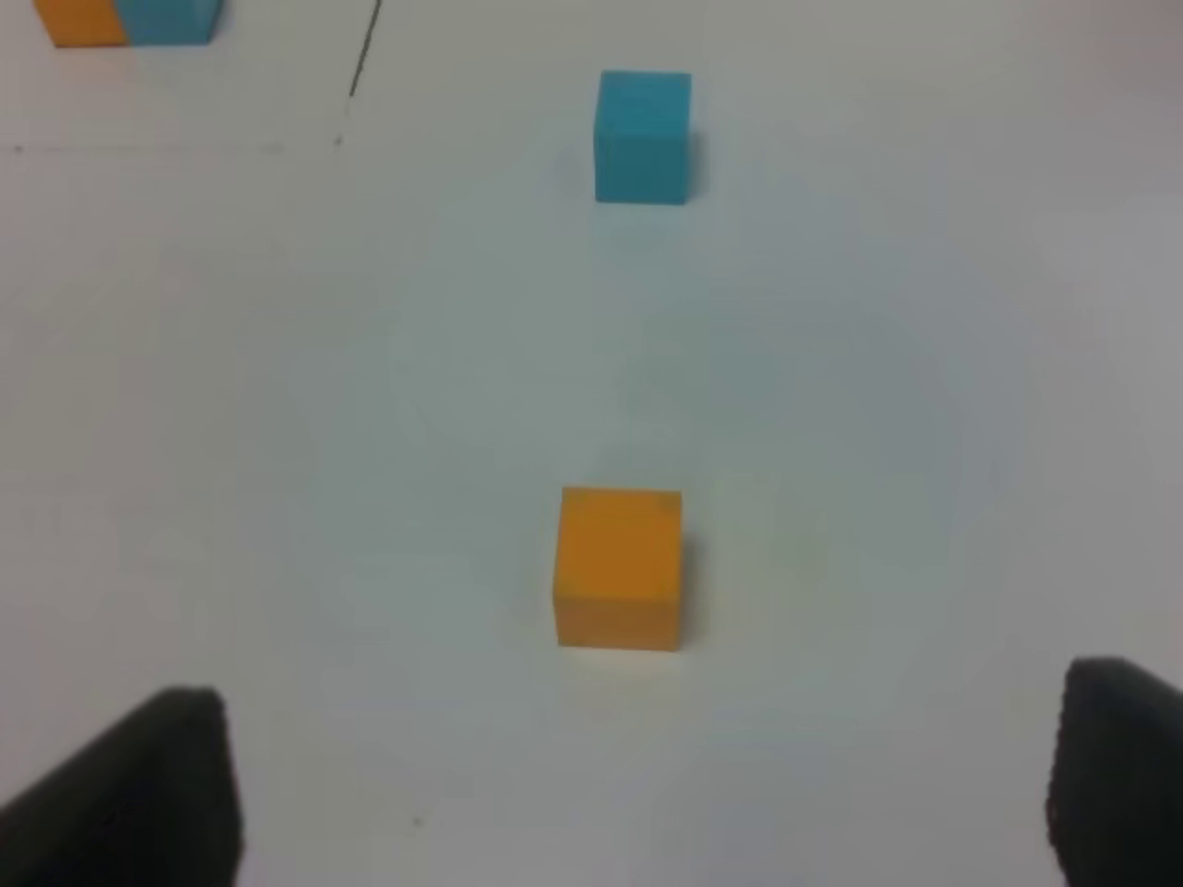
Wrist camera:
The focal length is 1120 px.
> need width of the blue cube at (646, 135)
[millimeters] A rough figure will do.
41
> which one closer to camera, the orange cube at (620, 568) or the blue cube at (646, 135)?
orange cube
